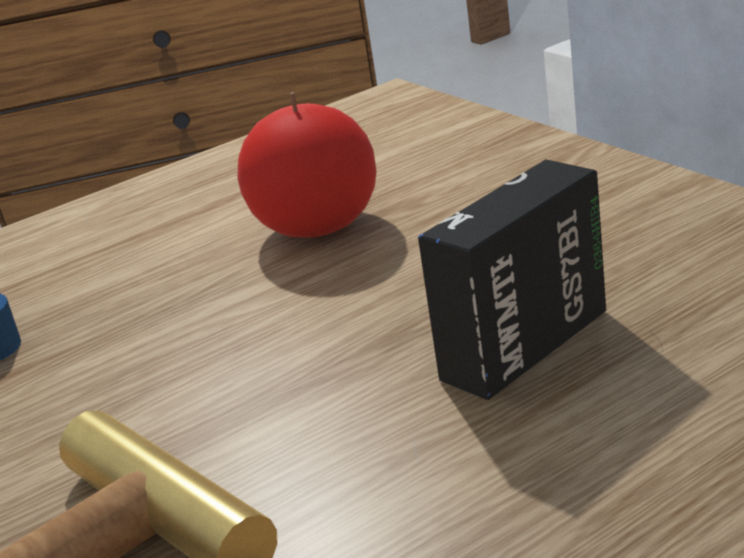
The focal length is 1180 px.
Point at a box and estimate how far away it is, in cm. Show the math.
Position in the image: (514, 276)
Opposite edges: (504, 183), (531, 367)
Size in pixels = sqrt((531 - 504)^2 + (367 - 183)^2) = 186 px
Real size ≈ 8.0 cm
Depth = focal length * real size / size in pixels = 1180 * 8.0 / 186 = 50.8 cm
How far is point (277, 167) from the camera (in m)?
0.618
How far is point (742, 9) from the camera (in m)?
0.821
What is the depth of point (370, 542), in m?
0.429
